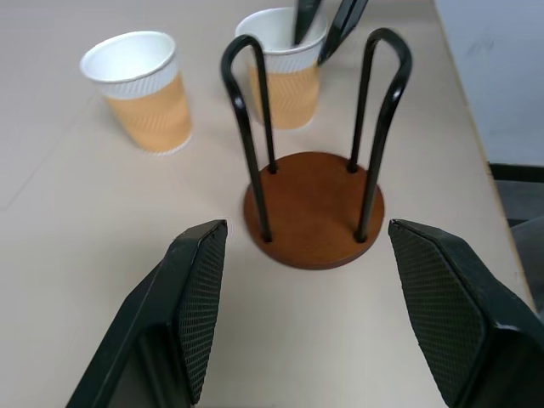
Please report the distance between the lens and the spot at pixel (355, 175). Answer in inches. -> The spot at pixel (355, 175) sits about 10.1in away.
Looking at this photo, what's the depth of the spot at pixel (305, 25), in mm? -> Around 258mm.
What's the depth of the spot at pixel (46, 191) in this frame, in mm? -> Maybe 295mm.
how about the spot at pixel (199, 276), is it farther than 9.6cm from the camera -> No.
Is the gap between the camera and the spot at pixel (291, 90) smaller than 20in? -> Yes.
